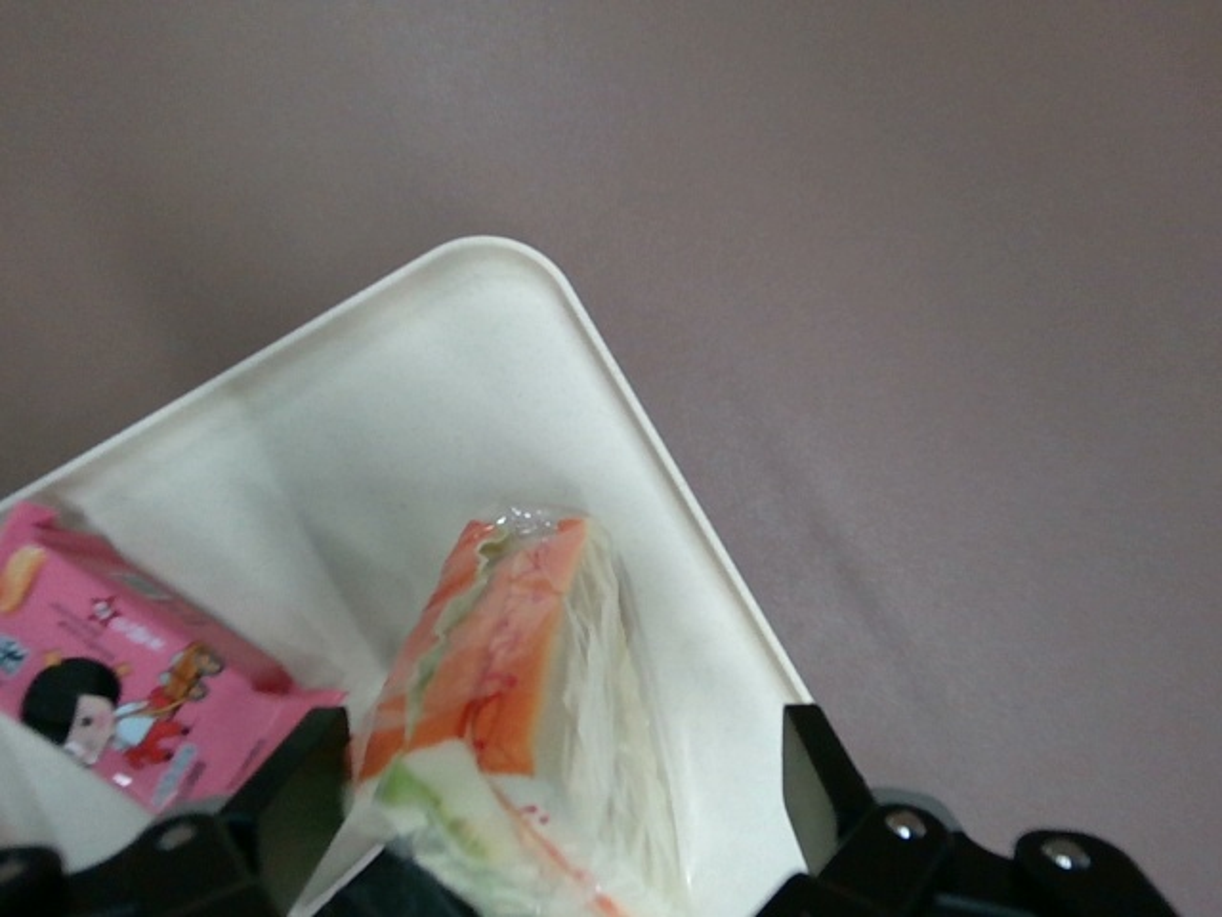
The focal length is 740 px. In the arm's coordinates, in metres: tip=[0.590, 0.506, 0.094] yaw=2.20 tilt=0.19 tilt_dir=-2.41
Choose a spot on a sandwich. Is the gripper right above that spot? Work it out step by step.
Sandwich: pixel (518, 709)
Where the gripper would land: (573, 712)
Offset right in the image: about -0.009 m
Offset up in the image: about 0.004 m
Image right, in the arm's axes = (cos(yaw), sin(yaw)) = (cos(2.20), sin(2.20)) = (-0.589, 0.808)
Image up, in the arm's axes = (-sin(yaw), cos(yaw)) = (-0.808, -0.589)
Move = offset right * image right + offset up * image up = -0.009 * (-0.589, 0.808) + 0.004 * (-0.808, -0.589) = (0.002, -0.010) m
Target = tip + move = (0.590, 0.506) + (0.002, -0.010) = (0.592, 0.496) m
Length of the move = sqrt(0.002^2 + (-0.010)^2) = 0.010 m
Lined up (within 0.02 m)? 0.010 < 0.02, so yes
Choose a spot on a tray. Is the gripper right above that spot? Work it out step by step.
Tray: pixel (631, 461)
Where the gripper would land: (573, 712)
Offset right in the image: about 0.012 m
Offset up in the image: about 0.058 m
Image right, in the arm's axes = (cos(yaw), sin(yaw)) = (cos(2.20), sin(2.20)) = (-0.589, 0.808)
Image up, in the arm's axes = (-sin(yaw), cos(yaw)) = (-0.808, -0.589)
Move = offset right * image right + offset up * image up = 0.012 * (-0.589, 0.808) + 0.058 * (-0.808, -0.589) = (-0.054, -0.024) m
Target = tip + move = (0.590, 0.506) + (-0.054, -0.024) = (0.536, 0.482) m
Length of the move = sqrt((-0.054)^2 + (-0.024)^2) = 0.059 m
Lined up (within 0.02 m)? 0.059 >= 0.02, so no
